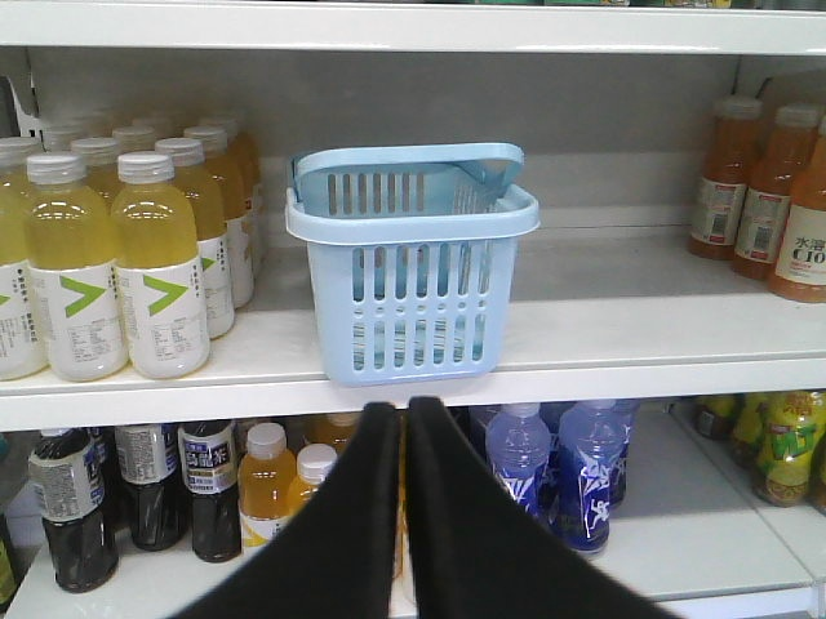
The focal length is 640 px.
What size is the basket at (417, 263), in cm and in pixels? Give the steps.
Actual size ≈ 15.9 cm
Opposite edges: (310, 268), (514, 259)
Size in pixels = sqrt((514 - 310)^2 + (268 - 259)^2) = 204 px
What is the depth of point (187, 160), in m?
0.54
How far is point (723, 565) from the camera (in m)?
0.74
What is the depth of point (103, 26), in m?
0.41
